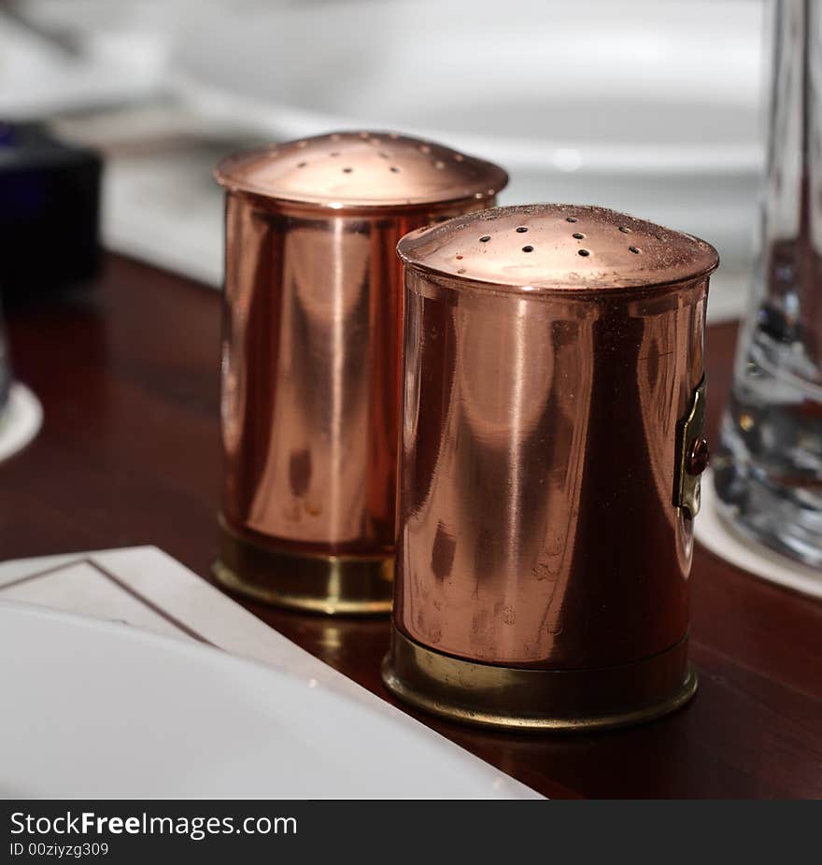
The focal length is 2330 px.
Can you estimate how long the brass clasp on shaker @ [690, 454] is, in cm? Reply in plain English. Around 2.2 cm, longest side.
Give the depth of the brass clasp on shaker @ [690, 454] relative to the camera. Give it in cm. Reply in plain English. 35.9 cm from the camera.
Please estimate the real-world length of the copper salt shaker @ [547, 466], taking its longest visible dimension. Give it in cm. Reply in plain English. Estimated 7.9 cm.
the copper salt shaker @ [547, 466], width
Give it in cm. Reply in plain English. It's about 4.5 cm across.
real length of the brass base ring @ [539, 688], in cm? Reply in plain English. Probably 4.8 cm.
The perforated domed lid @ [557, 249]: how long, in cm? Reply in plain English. That's around 4.7 cm.
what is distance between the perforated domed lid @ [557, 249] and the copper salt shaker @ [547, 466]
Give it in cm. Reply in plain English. Around 3.2 cm.
